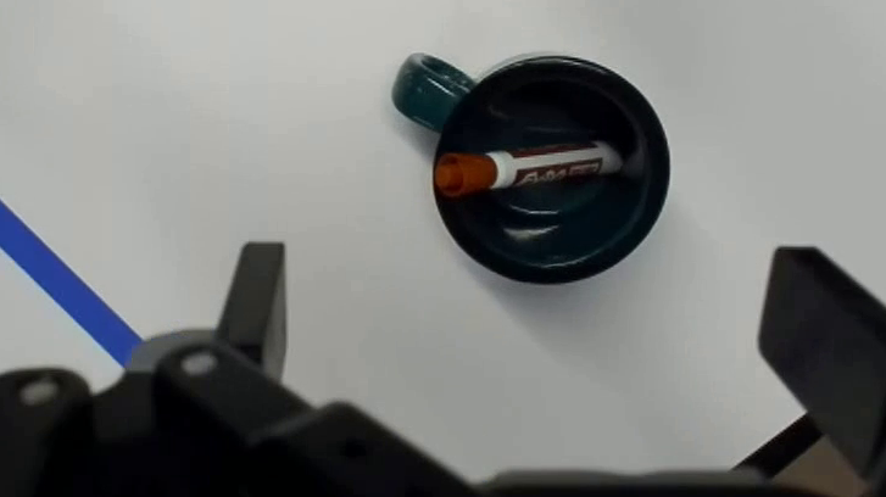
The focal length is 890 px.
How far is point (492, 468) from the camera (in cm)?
52.5
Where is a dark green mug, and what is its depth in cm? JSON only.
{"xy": [572, 238], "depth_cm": 43.3}
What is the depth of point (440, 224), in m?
0.505
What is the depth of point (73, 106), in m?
0.527
